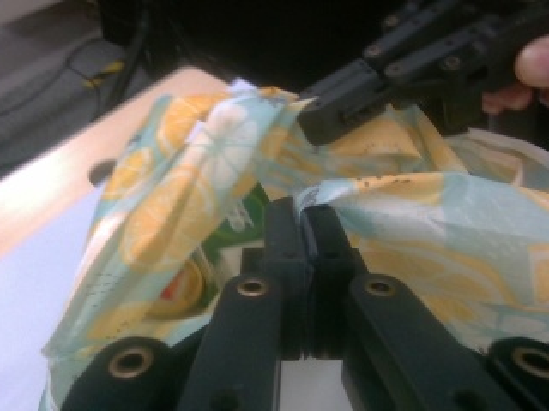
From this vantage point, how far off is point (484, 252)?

I'd say 110 millimetres.

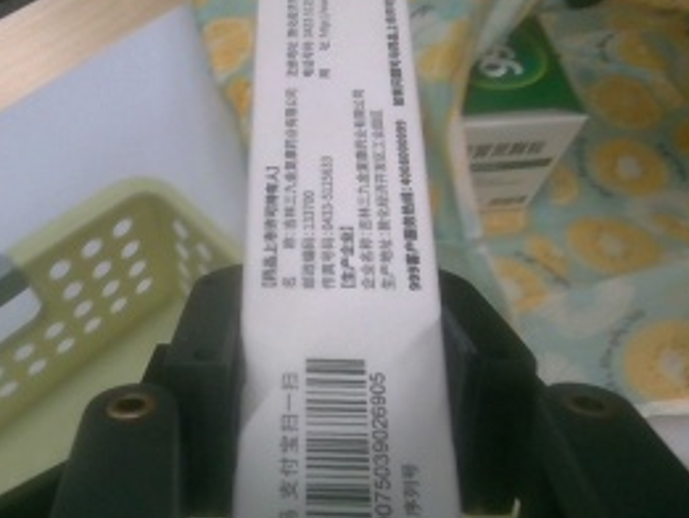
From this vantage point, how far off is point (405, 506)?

I'd say 66 millimetres.

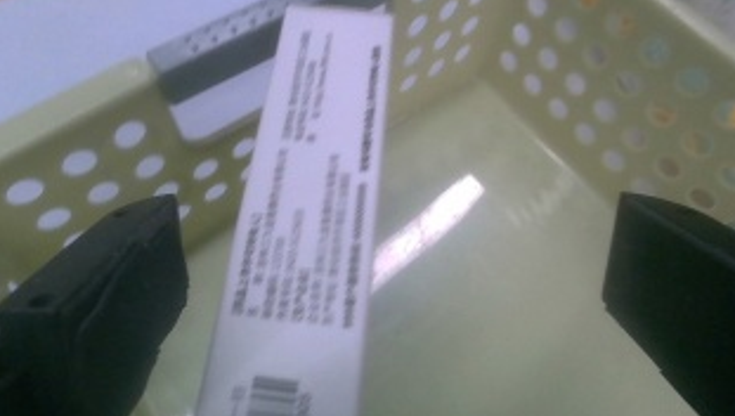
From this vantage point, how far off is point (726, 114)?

I'd say 159 millimetres.

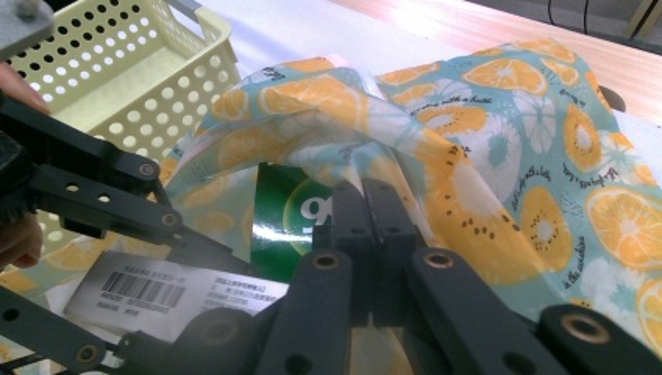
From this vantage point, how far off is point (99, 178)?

I'd say 132 millimetres.

